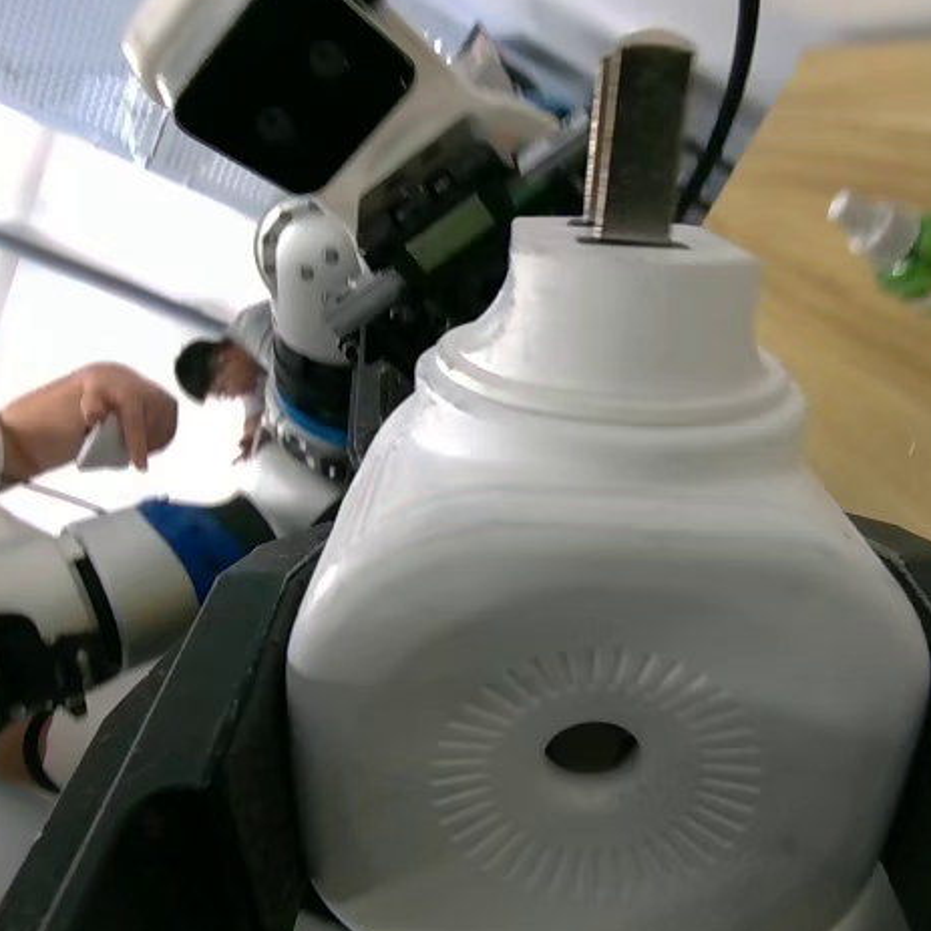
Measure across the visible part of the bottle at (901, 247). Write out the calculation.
Actual size ≈ 3.8 cm
Edge pixels: (881, 284), (919, 216)
Size in pixels = √((919 − 881)² + (284 − 216)²) = 78 px
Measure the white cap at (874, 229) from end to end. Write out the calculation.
Actual size ≈ 4.6 cm
Edge pixels: (828, 209), (913, 247)
Size in pixels = √((913 − 828)² + (247 − 209)²) = 93 px
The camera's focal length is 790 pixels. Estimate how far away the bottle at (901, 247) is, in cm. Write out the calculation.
Distance = focal length × actual size / size in pixels = 790 × 3.8 / 78 = 38.5 cm
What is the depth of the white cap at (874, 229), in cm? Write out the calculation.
Distance = focal length × actual size / size in pixels = 790 × 4.6 / 93 = 39.1 cm
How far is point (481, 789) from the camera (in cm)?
7.1
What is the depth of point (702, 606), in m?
0.06
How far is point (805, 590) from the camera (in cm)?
6.3
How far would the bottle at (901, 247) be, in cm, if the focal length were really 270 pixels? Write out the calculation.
Distance = focal length × actual size / size in pixels = 270 × 3.8 / 78 = 13.2 cm
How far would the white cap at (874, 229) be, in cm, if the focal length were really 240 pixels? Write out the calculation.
Distance = focal length × actual size / size in pixels = 240 × 4.6 / 93 = 11.9 cm
